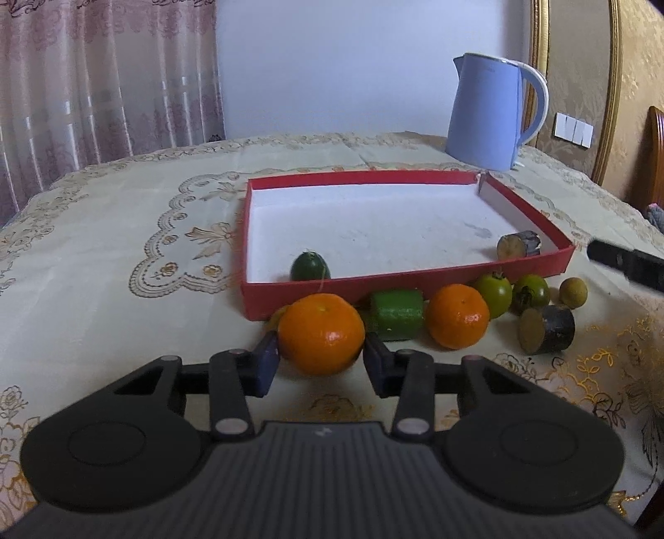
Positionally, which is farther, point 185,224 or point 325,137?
point 325,137

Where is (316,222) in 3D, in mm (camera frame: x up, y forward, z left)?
(41, 315, 8)

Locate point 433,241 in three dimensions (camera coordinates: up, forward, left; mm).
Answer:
(21, 295, -110)

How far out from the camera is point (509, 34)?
2.361 feet

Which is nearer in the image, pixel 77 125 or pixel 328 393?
pixel 328 393

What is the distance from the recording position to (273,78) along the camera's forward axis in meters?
1.079

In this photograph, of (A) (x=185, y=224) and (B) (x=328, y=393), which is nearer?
(B) (x=328, y=393)

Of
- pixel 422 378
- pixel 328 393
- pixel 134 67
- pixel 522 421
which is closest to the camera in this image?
pixel 522 421

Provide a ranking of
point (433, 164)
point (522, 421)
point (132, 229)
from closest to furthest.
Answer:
point (522, 421) < point (132, 229) < point (433, 164)

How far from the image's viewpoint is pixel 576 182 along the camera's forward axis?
0.534 m

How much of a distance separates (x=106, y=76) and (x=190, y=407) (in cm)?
99.5

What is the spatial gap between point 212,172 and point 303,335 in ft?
1.311

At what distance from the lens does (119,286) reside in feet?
0.757

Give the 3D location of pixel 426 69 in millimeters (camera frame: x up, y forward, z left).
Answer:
(712, 928, -377)

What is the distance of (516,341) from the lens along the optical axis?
0.623 feet

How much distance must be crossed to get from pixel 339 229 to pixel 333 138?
38.9 cm

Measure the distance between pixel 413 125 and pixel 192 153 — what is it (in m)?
0.870

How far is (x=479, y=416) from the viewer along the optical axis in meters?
0.059

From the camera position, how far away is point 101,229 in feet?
1.026

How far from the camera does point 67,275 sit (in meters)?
0.239

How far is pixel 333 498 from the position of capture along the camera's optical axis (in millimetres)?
41

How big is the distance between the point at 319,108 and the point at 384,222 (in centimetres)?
98.7

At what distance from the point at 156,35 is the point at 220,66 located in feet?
1.179
